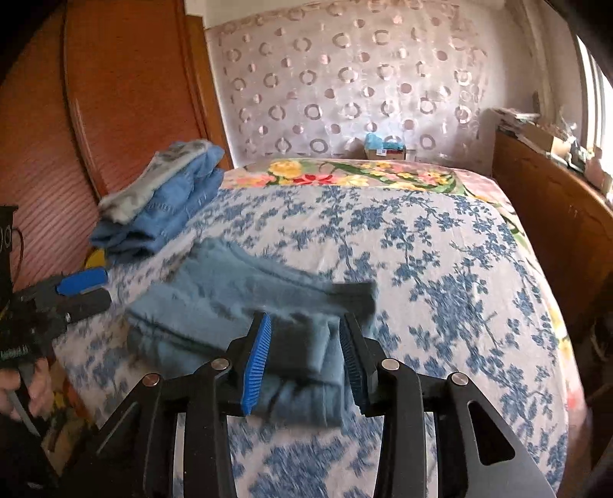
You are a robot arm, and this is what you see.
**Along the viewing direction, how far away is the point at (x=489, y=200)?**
about 0.926 m

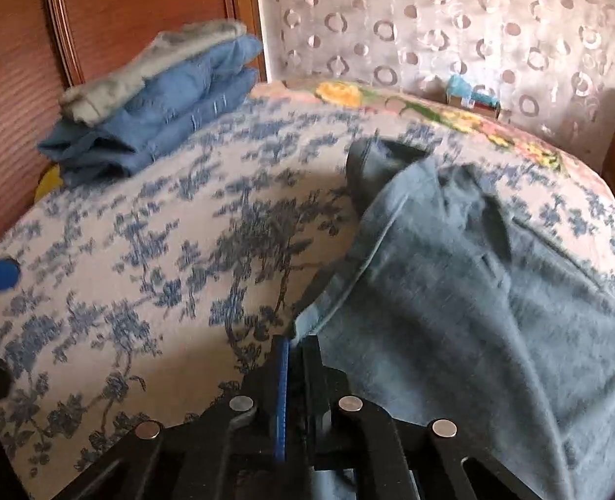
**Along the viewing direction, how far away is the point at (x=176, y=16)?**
about 0.827 m

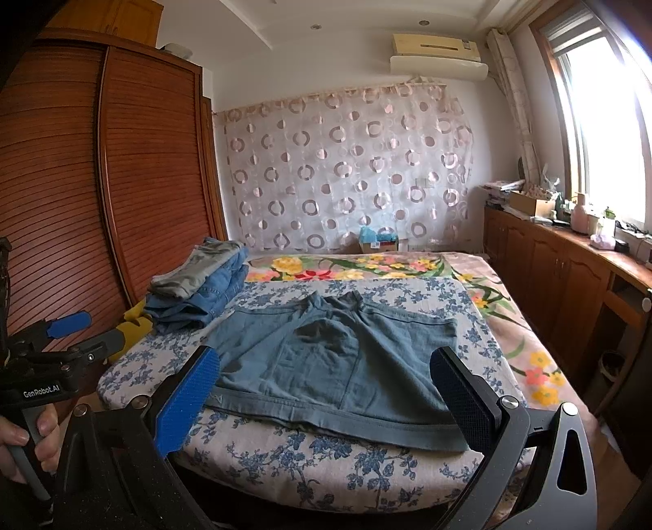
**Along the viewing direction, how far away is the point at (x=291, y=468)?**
about 0.187 m

